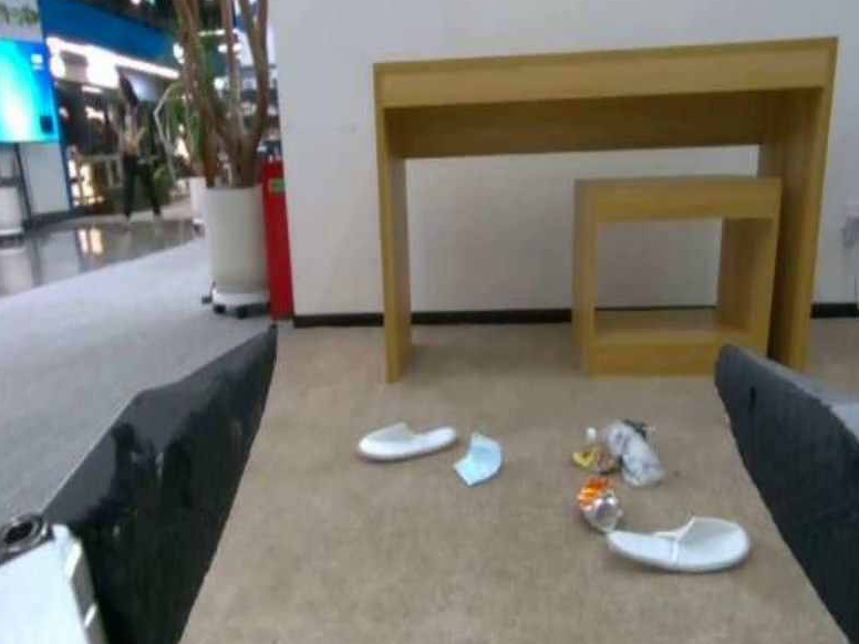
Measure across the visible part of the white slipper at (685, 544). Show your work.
True span ≈ 23.9 cm
Endpoints: (608, 544), (748, 544)
Span in pixels = 748 - 608 = 140 px
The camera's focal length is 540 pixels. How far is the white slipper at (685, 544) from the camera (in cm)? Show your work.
Depth = focal length × true span / span in pixels = 540 × 23.9 / 140 = 92.2 cm
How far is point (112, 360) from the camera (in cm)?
214.5
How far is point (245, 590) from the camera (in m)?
0.937
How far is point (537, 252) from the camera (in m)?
2.270
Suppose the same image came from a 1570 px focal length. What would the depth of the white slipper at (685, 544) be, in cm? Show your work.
Depth = focal length × true span / span in pixels = 1570 × 23.9 / 140 = 268.0 cm
